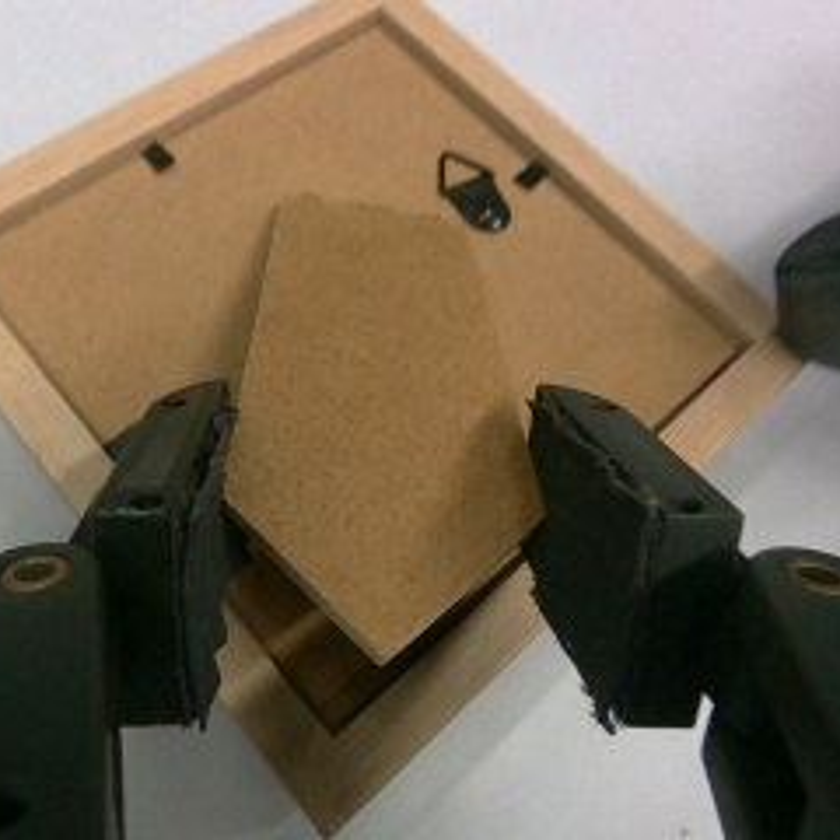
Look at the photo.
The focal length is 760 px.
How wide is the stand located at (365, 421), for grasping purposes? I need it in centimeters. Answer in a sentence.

Side to side, the width of the stand located at (365, 421) is about 3.6 cm.

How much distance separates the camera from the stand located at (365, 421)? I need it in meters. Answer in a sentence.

In this image, the depth of the stand located at (365, 421) is roughly 0.095 m.

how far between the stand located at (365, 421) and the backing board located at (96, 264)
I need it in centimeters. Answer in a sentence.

Going straight from the stand located at (365, 421) to the backing board located at (96, 264) covers 6.7 cm.

